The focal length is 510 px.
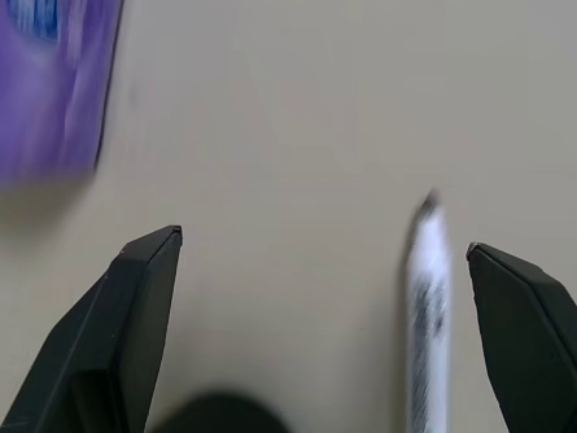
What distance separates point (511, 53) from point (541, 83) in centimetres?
1.3

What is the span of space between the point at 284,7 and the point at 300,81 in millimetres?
27

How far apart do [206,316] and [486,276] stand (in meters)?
0.125

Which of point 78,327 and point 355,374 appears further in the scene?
point 355,374

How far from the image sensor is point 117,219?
219 mm

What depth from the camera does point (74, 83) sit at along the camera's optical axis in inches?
7.20

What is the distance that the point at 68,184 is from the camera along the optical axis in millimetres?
225

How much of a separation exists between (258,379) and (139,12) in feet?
0.510

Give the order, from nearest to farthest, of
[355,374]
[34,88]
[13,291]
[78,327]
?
[78,327]
[34,88]
[355,374]
[13,291]

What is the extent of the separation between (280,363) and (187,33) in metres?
0.135

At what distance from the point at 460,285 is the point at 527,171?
0.044 metres

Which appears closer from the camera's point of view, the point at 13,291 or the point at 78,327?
the point at 78,327

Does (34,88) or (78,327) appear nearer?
(78,327)

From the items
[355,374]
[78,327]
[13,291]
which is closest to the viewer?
[78,327]

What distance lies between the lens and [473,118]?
169mm

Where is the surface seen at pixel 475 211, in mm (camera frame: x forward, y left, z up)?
(173, -63, 1)

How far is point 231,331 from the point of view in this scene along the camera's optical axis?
8.18 inches

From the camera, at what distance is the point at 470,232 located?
0.572 ft

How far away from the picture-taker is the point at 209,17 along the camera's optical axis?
19.4 centimetres

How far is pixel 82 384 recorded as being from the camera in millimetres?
77

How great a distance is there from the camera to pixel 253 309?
0.204 metres

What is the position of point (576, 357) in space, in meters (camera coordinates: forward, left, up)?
(0.085, -0.048, -0.024)

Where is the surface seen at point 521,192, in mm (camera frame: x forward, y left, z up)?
(168, -76, 8)
